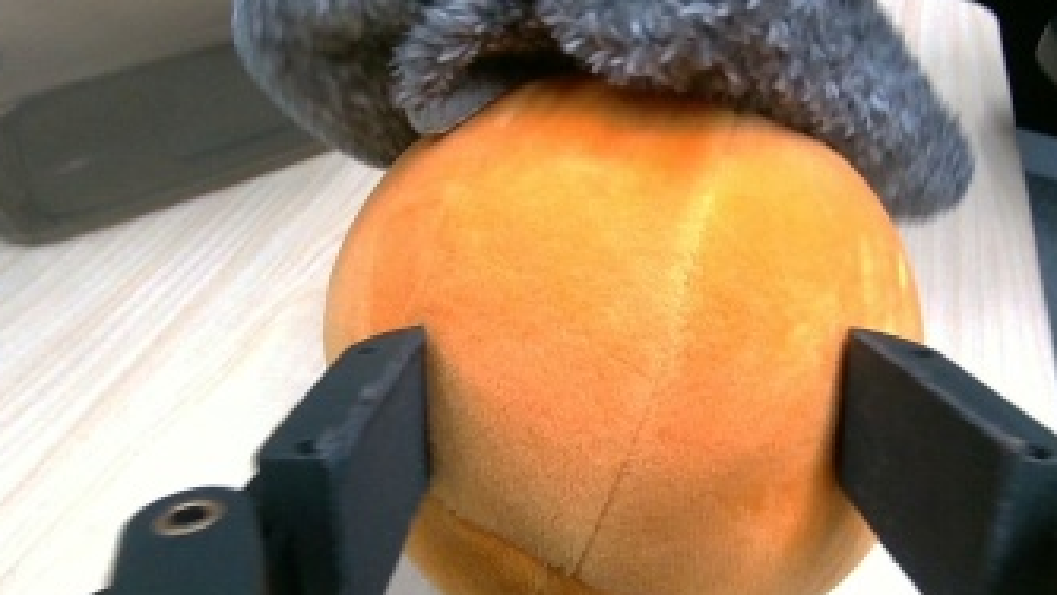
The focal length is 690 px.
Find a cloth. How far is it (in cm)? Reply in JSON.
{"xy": [615, 30], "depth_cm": 9.0}
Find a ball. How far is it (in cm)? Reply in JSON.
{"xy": [615, 378], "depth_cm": 8.6}
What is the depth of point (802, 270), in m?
0.09
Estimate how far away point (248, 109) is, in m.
0.26
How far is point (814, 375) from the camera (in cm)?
9.2
